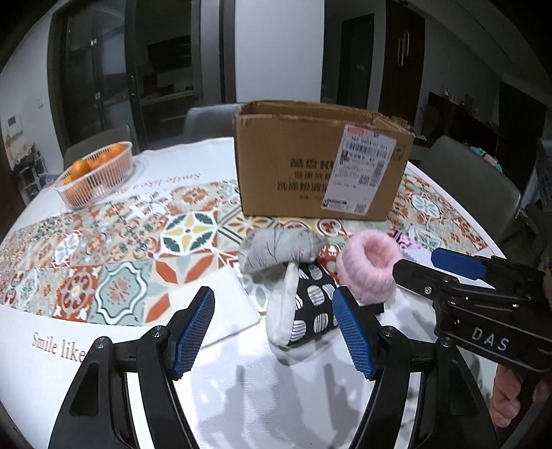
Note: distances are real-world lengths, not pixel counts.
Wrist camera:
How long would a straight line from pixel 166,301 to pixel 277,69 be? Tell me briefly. It comes to 146.2 cm.
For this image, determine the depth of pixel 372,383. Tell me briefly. Looks like 14.6 cm.
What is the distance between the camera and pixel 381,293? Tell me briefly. Pixel 381,293 sits about 18.8 cm away.
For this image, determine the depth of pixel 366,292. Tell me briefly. 19.2 cm or so.
